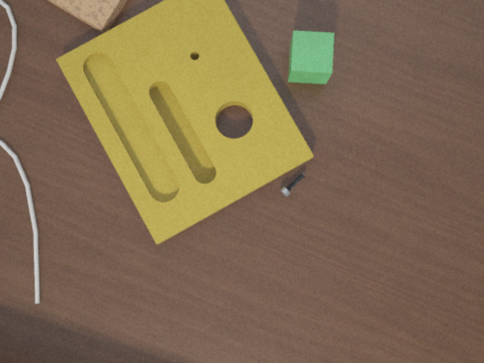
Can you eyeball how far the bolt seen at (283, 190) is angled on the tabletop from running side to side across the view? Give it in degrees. about 43 degrees
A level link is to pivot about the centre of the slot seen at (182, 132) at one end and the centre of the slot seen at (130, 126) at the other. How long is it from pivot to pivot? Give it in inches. about 1.5 inches
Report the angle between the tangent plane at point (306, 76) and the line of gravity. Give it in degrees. about 0 degrees
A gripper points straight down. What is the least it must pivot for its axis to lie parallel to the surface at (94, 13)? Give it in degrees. about 90 degrees
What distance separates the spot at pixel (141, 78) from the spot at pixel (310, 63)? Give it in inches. about 4.7 inches
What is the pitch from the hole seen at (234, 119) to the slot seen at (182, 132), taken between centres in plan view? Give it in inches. about 1.5 inches
